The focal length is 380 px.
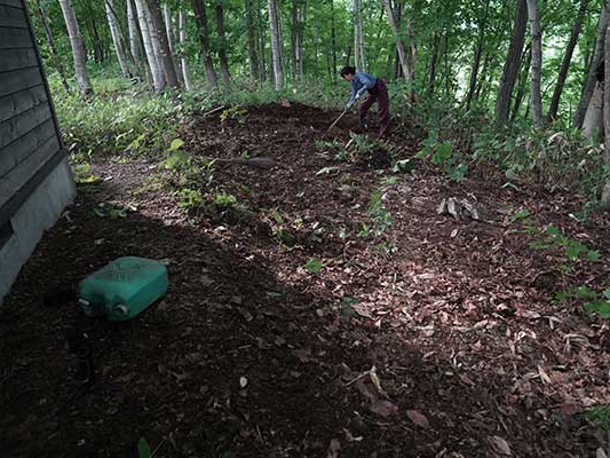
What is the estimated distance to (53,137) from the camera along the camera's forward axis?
4.35 meters

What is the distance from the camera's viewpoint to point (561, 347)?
2.76 m

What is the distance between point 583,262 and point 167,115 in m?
7.19

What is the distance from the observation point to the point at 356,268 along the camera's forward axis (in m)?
3.73

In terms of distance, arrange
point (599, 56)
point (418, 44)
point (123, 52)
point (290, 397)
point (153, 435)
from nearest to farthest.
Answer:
point (153, 435), point (290, 397), point (599, 56), point (418, 44), point (123, 52)

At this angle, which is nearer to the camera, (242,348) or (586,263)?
(242,348)

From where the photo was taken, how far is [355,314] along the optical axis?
3071mm

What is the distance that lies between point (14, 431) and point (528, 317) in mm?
3439

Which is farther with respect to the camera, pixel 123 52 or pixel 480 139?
pixel 123 52

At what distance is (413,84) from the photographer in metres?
8.72

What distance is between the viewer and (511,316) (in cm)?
307

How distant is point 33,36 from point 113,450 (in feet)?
14.1

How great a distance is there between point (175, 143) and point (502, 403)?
16.0ft

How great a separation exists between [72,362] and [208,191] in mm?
2542

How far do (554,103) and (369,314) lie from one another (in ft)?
46.3

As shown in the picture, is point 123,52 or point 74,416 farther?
point 123,52

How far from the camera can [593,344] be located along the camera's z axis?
2774 mm

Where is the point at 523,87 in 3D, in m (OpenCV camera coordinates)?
(8.71, -5.63, 14.72)

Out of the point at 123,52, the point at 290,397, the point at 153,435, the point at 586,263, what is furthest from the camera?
the point at 123,52

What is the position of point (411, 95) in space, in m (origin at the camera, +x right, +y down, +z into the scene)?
(2.53, -3.16, 8.87)

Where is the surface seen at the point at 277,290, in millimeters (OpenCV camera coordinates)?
(-226, 510, 3161)

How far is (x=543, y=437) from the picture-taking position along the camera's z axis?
215 centimetres

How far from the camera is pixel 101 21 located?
22.9 meters
